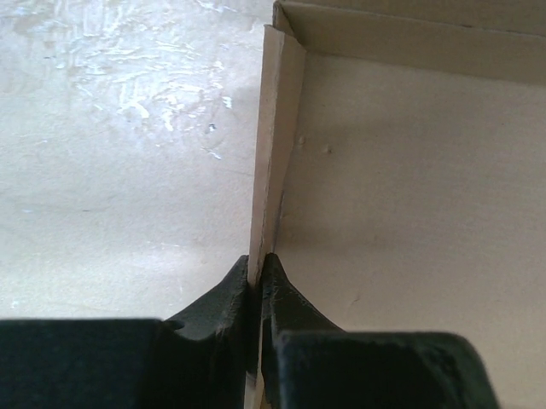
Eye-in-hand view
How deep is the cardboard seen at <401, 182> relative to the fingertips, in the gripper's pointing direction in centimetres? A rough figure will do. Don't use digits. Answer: three centimetres
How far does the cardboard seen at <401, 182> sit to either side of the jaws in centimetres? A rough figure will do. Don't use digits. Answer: seven centimetres to the right
